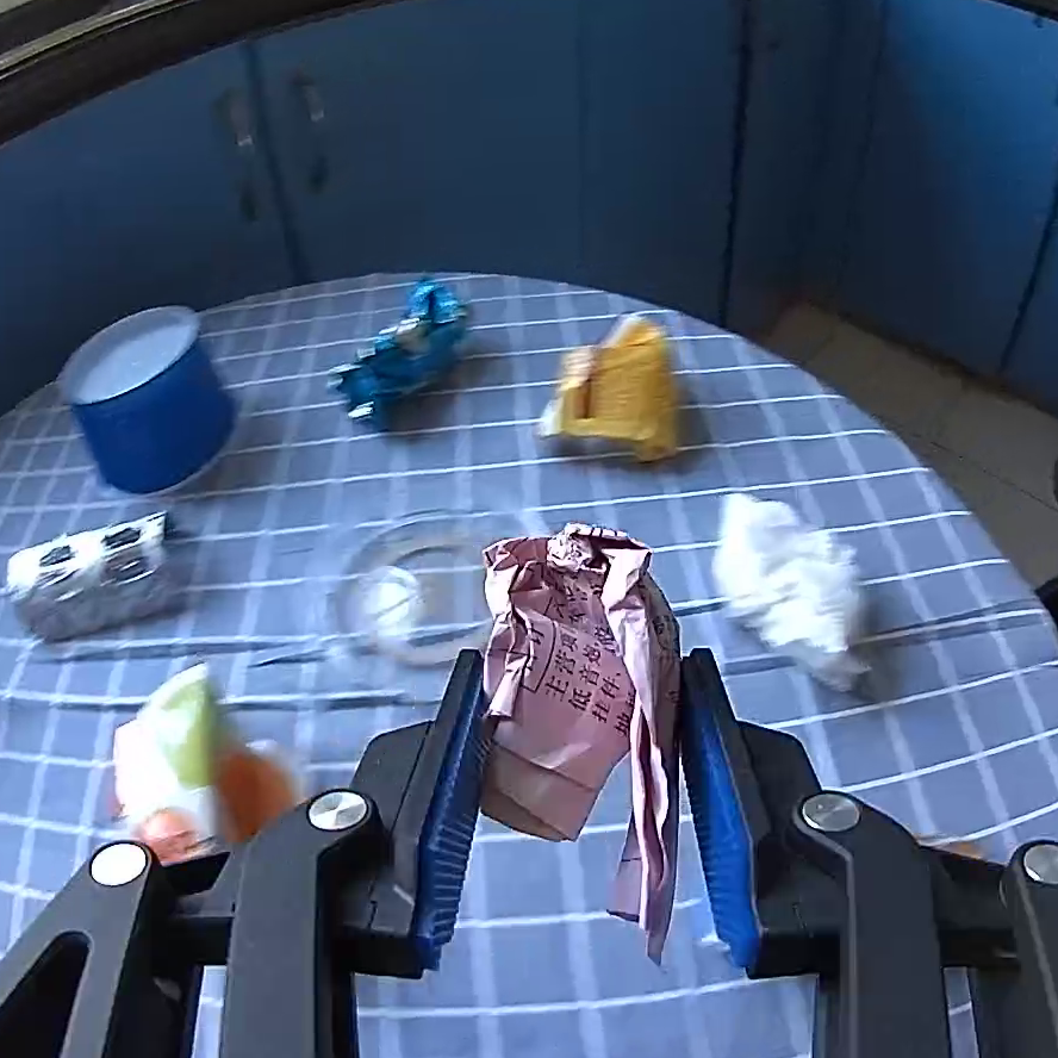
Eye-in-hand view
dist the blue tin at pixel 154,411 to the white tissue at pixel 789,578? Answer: 0.260 meters.
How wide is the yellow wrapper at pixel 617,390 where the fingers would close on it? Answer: 0.049 meters.
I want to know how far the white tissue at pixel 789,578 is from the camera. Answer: 0.225 meters.
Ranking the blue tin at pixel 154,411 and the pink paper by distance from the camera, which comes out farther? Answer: The blue tin.
